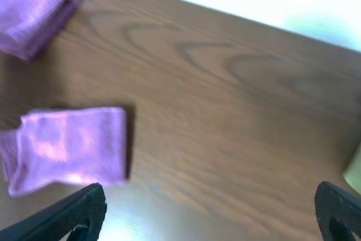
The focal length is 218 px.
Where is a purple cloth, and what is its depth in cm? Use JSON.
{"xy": [68, 150], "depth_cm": 30.3}
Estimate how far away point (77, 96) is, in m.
0.37
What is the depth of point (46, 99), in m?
0.37
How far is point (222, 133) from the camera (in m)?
0.36
